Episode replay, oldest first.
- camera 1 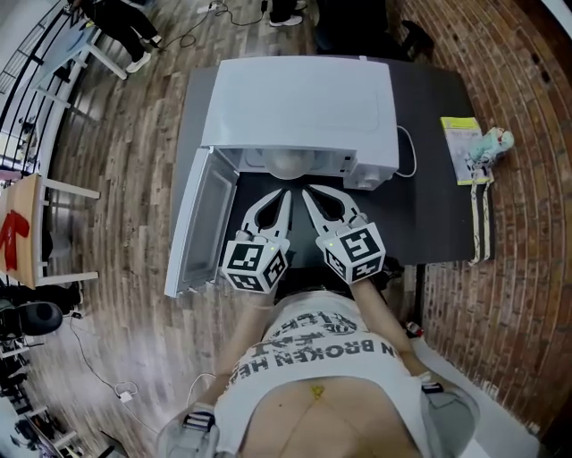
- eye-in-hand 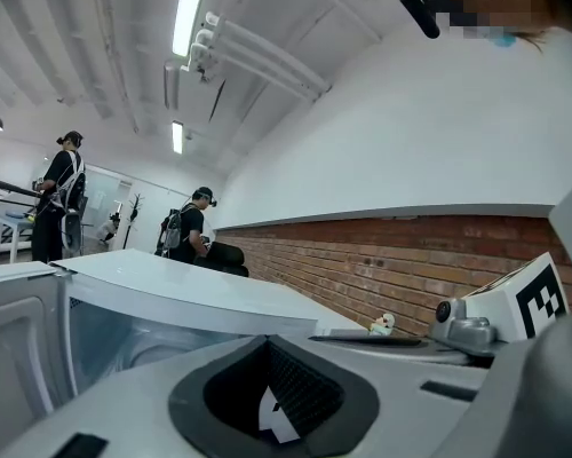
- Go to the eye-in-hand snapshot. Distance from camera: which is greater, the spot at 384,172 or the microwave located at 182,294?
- the spot at 384,172
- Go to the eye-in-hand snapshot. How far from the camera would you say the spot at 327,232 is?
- 1.17 m
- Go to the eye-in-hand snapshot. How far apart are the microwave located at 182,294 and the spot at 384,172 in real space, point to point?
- 0.93 m
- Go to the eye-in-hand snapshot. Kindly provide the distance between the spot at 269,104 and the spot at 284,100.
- 0.25 m
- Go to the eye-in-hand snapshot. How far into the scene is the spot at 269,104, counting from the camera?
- 2.26 m
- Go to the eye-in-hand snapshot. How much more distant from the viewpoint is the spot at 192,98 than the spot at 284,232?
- 0.27 m
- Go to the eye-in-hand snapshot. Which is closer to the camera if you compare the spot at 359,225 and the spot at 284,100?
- the spot at 359,225
